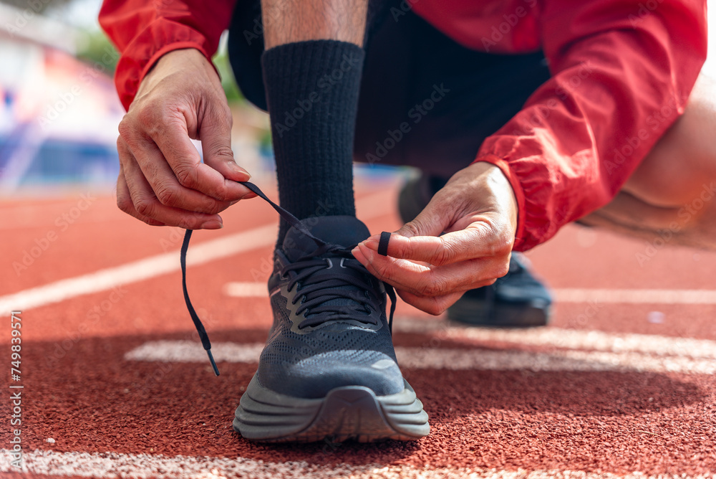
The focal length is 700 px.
- Of the jacket cuff seen at [152, 53] and the black running shoe seen at [324, 343], which one is farther from the camera?
- the jacket cuff
- In three-dimensional space, how far apart are the black shoe in background seen at [495, 297] and the black shoelace seen at [308, 287], in m?
- 0.348 m
- How far is the black shoelace seen at [308, 287] from me, looking through this camera, in m?
- 0.477 m
- What distance is the black shoe in background seen at [495, 297] from the camera at, in m?
- 0.771 m
- What is the distance between the camera and the black sock seen at [313, 125], in m?
- 0.506 m
- The spot at [374, 300] — depth, in m?
- 0.485 m
- Tell which is farther away: the spot at [411, 36] or the spot at [444, 204].
- the spot at [411, 36]
- Guess how far the spot at [299, 78] is from the lens. Give it in m.
- 0.510 m
